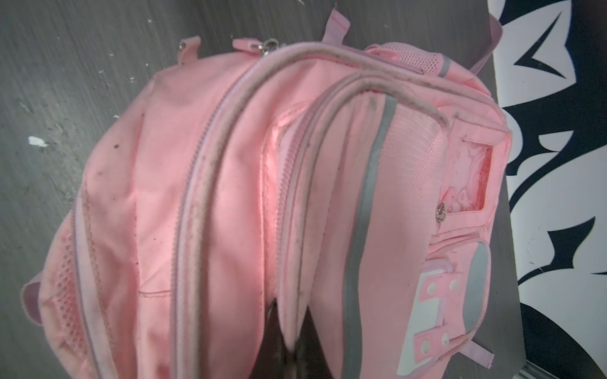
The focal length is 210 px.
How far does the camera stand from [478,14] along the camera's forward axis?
0.331 metres

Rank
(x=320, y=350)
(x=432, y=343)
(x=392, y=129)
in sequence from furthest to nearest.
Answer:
(x=432, y=343) → (x=392, y=129) → (x=320, y=350)

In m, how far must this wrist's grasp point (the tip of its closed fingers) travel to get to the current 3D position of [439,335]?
0.216

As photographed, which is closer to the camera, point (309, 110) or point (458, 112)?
point (309, 110)

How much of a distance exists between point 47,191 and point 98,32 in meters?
0.131

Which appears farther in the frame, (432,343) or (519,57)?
(519,57)

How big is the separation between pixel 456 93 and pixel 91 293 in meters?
0.277

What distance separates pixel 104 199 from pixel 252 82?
0.090 meters

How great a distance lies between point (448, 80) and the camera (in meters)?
0.172

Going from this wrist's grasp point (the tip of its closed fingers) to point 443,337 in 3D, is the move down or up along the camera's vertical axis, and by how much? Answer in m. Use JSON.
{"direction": "down", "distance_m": 0.093}

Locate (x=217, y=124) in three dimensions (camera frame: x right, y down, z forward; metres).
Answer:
(-0.026, -0.022, 0.075)

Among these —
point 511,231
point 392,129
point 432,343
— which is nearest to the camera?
point 392,129

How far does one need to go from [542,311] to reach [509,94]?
0.398m

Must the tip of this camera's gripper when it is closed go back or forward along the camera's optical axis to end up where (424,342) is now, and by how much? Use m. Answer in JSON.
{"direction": "forward", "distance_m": 0.113}

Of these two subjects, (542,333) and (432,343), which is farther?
(542,333)

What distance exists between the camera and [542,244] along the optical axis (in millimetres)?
385

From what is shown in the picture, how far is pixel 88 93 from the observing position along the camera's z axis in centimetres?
17.8

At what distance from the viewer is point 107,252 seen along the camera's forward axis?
106mm

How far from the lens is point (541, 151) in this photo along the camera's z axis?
35.1 centimetres

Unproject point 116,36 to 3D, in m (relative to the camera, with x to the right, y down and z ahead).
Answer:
(-0.151, -0.124, 0.183)

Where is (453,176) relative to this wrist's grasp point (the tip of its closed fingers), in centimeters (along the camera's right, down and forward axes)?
(15.6, -6.3, 10.9)

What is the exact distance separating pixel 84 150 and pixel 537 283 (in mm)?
715

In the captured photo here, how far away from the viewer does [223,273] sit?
0.255ft

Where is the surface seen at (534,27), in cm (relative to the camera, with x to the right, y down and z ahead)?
(36.1, -22.7, 31.7)

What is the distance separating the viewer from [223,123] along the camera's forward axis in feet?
0.246

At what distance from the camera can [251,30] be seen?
21.7 cm

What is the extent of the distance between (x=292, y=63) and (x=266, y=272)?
3.06 inches
